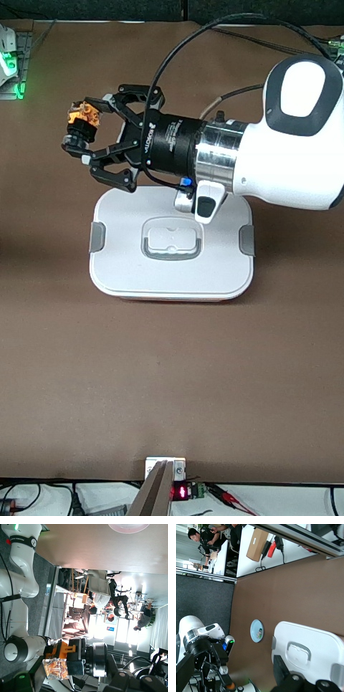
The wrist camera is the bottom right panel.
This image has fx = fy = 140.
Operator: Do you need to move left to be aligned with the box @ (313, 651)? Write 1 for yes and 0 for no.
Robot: 0
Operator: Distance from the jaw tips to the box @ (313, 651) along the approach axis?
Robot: 30.6 centimeters along the approach axis.
